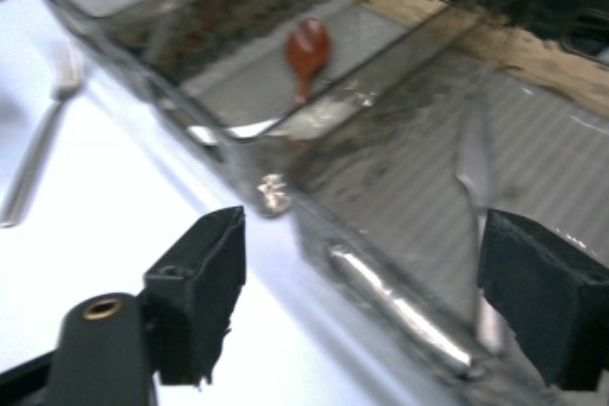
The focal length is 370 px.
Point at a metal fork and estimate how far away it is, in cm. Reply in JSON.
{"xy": [68, 80], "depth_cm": 34.5}
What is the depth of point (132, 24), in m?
0.271
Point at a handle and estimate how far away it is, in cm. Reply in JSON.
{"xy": [10, 215], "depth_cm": 25.8}
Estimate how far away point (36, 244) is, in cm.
24.5
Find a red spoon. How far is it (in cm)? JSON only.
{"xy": [307, 49], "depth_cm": 31.9}
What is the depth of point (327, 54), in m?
0.325
